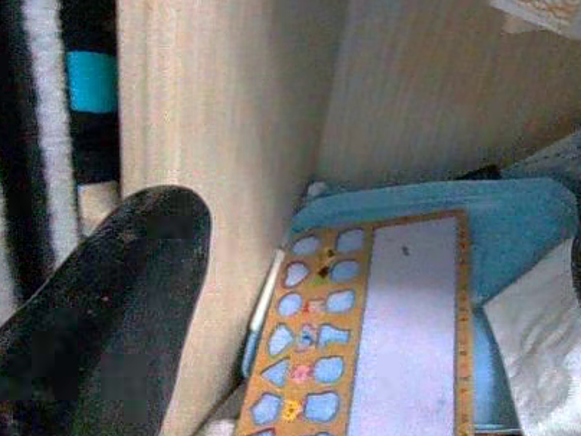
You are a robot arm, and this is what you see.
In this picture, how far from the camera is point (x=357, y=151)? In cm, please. roughly 65.9 centimeters
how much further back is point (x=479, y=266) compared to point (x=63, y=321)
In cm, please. roughly 46.2 centimeters
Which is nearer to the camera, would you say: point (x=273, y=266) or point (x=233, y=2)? point (x=233, y=2)
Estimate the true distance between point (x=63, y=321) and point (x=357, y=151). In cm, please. roughly 60.6 centimeters
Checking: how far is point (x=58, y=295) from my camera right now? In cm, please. roughly 7.1 centimeters
